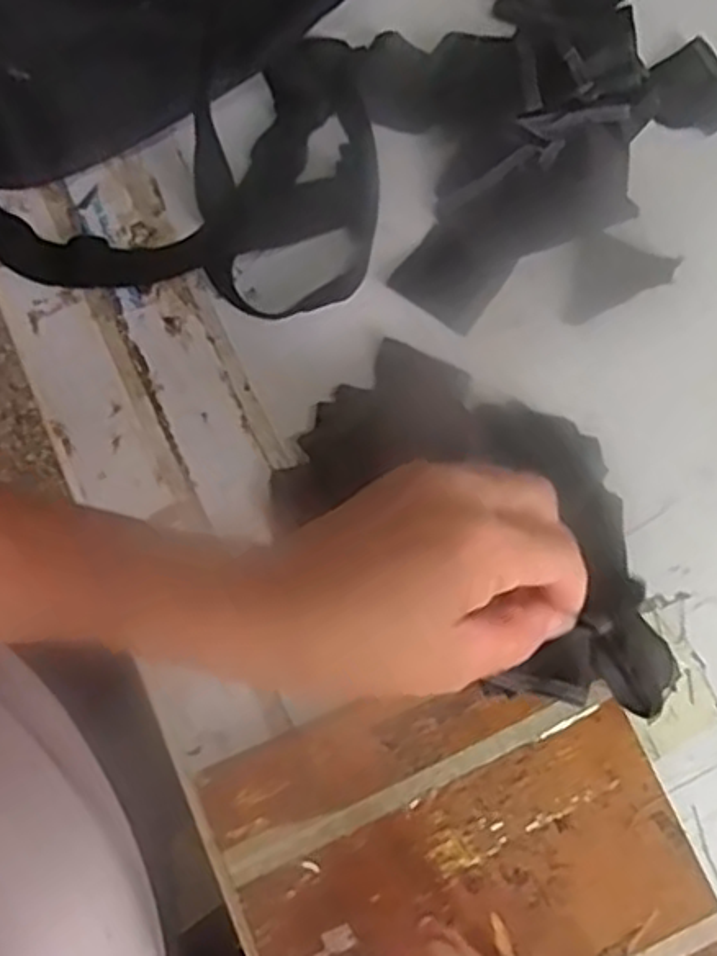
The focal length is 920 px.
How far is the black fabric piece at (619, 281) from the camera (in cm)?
45.9
